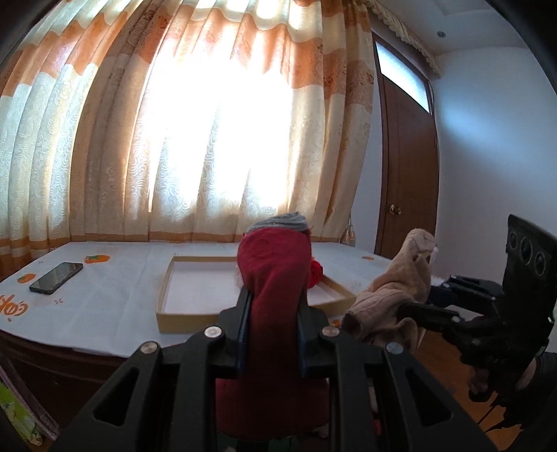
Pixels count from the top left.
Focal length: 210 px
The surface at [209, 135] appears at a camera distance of 22.7 in.
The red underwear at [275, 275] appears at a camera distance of 4.1 in.
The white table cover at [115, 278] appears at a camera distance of 12.1 in.
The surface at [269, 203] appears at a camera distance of 28.6 in.
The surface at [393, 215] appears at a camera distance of 41.8 in.
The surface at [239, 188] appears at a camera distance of 26.3 in.
